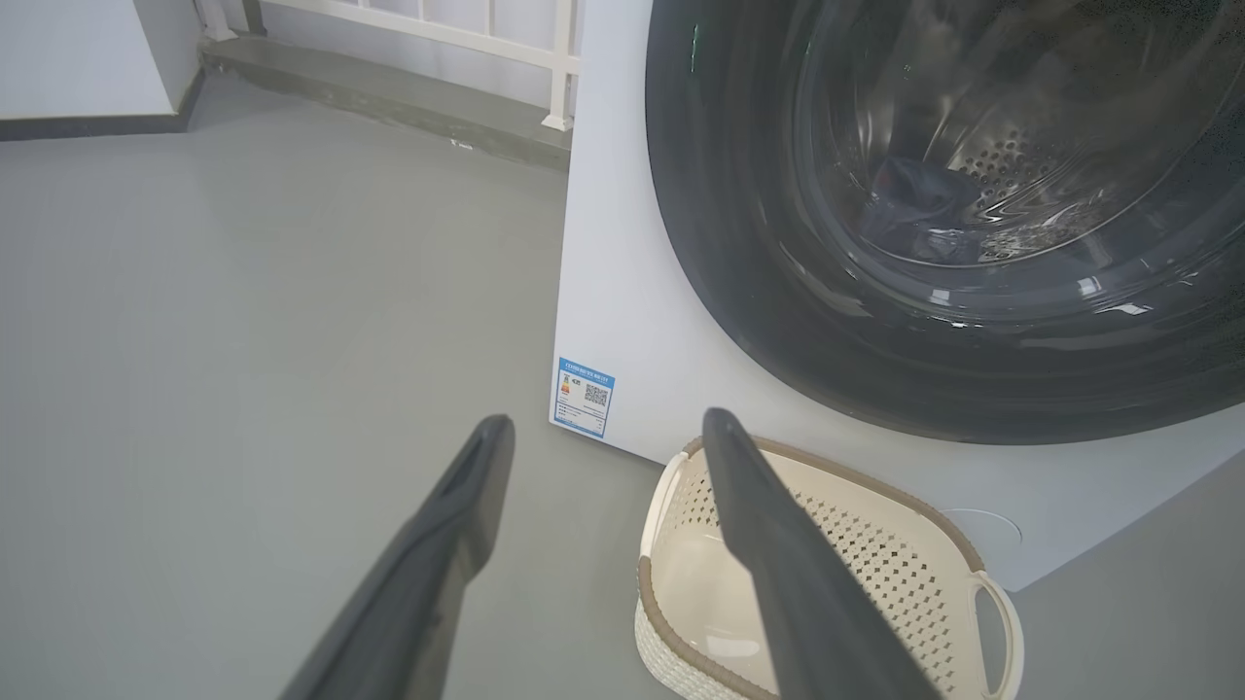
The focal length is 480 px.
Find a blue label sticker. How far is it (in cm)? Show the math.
Position in the image: (586, 387)
Opposite edges: (555, 392), (609, 403)
Span in pixels = √((609 - 555)² + (403 - 392)²) = 55 px
Real span ≈ 6.5 cm
Distance from the camera = focal length × real span / span in pixels = 480 × 6.5 / 55 = 56.7 cm
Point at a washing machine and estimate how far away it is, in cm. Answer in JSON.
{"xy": [789, 124], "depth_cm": 32.7}
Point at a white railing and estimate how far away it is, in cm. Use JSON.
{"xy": [555, 59], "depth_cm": 100.1}
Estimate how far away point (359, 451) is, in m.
0.52
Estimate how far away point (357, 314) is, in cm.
68.9
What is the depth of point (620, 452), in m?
0.58
